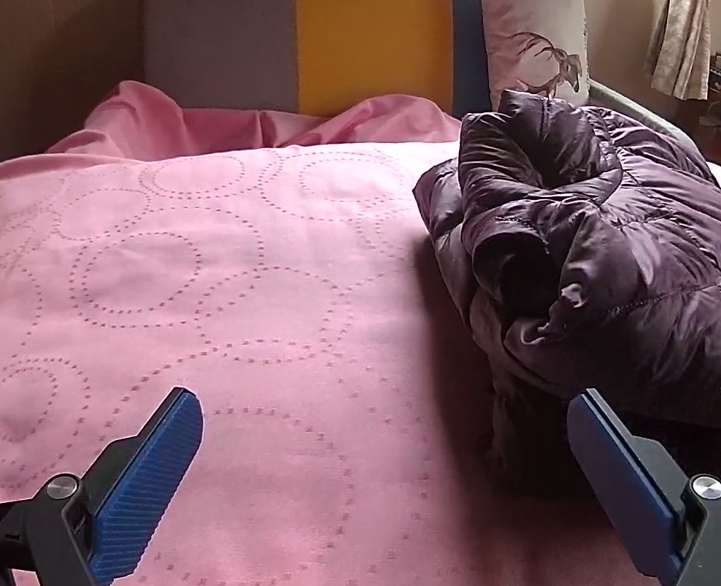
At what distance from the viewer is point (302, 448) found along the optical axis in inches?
8.17

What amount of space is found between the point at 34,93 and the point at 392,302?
57.51 inches

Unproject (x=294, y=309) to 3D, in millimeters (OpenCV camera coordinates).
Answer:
(-43, 11, 292)

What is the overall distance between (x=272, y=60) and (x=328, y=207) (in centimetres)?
72.3

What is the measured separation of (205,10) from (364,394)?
100.0 cm

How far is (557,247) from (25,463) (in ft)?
0.895

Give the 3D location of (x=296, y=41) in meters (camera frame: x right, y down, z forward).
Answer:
(-0.154, -0.574, 0.916)

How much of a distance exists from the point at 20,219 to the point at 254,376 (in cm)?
36.1

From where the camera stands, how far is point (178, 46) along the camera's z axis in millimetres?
873

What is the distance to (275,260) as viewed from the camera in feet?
1.083

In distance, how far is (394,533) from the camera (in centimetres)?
17.3

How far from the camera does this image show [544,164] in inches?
8.82

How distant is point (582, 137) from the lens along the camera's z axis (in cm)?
22.6

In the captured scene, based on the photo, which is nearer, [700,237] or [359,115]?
[700,237]

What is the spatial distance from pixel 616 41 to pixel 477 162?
161.7 cm

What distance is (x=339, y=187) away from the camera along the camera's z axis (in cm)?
42.5

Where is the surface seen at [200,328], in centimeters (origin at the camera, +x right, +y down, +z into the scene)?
(-10.2, 2.3, 27.4)

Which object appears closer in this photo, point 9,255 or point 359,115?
point 9,255

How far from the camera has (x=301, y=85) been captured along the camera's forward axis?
96.6 centimetres

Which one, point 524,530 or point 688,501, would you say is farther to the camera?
point 524,530

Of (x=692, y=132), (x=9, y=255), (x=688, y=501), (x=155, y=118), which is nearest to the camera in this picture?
(x=688, y=501)

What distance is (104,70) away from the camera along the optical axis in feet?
3.534

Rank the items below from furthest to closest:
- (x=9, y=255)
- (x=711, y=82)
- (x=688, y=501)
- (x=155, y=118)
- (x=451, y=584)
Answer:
(x=711, y=82), (x=155, y=118), (x=9, y=255), (x=451, y=584), (x=688, y=501)
